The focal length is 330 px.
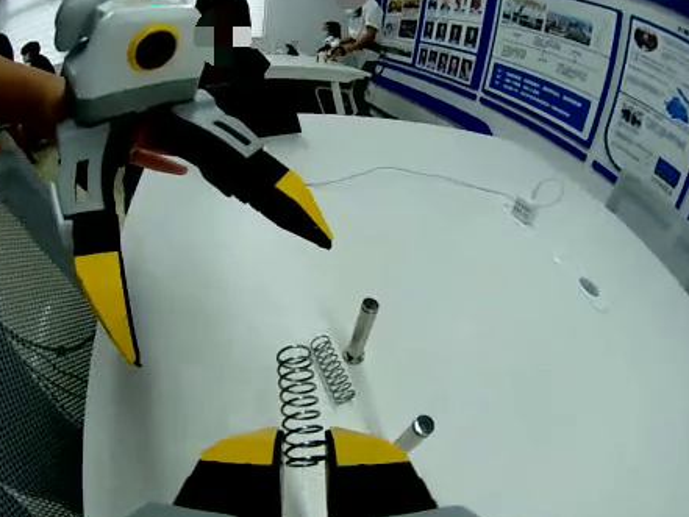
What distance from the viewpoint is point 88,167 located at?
4.82 inches

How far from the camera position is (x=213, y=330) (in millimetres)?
238

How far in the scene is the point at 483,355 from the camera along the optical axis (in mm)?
267

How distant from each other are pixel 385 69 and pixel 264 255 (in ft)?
14.71

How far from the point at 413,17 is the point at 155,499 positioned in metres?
4.31

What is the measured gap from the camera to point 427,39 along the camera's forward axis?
117.45 inches

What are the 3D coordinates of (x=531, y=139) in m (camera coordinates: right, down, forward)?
(1.486, -0.932, 2.155)

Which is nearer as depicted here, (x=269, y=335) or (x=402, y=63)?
(x=269, y=335)

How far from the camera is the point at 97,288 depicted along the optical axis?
0.368ft

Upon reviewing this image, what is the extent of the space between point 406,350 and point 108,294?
21.9 cm

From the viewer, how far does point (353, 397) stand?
0.689 ft

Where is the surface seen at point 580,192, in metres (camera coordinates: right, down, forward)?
(0.733, -0.208, 0.809)

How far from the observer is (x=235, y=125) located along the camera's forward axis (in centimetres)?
18.3

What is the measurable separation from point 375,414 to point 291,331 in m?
0.09

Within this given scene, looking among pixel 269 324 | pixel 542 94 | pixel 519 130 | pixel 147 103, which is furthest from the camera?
pixel 519 130

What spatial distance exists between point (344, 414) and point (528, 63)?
2.80 metres

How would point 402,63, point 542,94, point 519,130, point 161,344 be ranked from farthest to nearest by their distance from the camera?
point 402,63, point 519,130, point 542,94, point 161,344

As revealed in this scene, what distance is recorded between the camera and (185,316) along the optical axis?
24.3cm

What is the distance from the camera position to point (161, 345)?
216mm

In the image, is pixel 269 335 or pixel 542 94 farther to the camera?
pixel 542 94

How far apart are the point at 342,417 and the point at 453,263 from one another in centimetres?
23.3

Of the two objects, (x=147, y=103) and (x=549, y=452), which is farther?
(x=549, y=452)

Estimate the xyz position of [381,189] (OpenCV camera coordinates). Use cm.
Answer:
(5.7, -10.3, 48.5)
